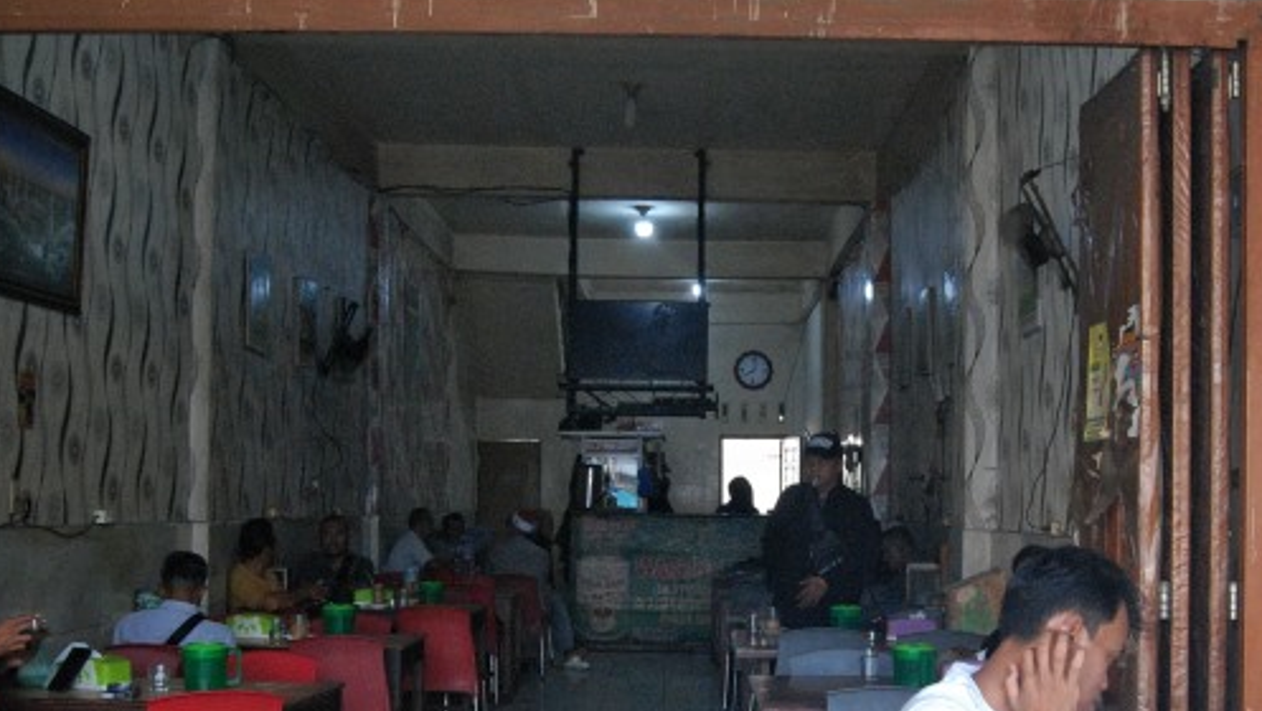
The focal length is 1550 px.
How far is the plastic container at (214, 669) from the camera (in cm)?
472.7
